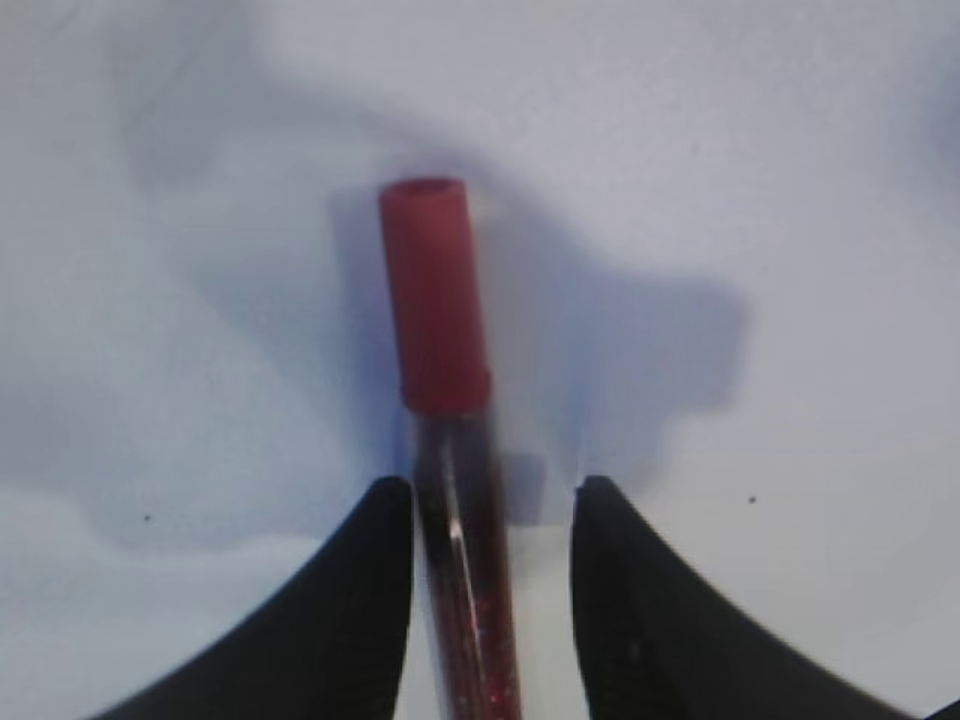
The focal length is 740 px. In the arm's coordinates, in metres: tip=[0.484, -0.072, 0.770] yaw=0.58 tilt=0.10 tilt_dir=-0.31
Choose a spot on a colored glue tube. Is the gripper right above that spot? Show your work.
Colored glue tube: at (452, 450)
Going straight down, the gripper lands at: (494, 530)
Offset right in the image ≈ -0.008 m
Offset up in the image ≈ 0.017 m
Image right, in the arm's axes = (cos(yaw), sin(yaw)) = (cos(0.58), sin(0.58)) = (0.836, 0.548)
Image up, in the arm's axes = (-sin(yaw), cos(yaw)) = (-0.548, 0.836)
Move = offset right * image right + offset up * image up = -0.008 * (0.836, 0.548) + 0.017 * (-0.548, 0.836) = (-0.016, 0.010) m
Goal = tip + move = (0.484, -0.072) + (-0.016, 0.010) = (0.468, -0.062) m
Length of the move = sqrt((-0.016)^2 + 0.010^2) = 0.019 m
Lined up (within 0.02 m)? 0.019 < 0.02, so yes
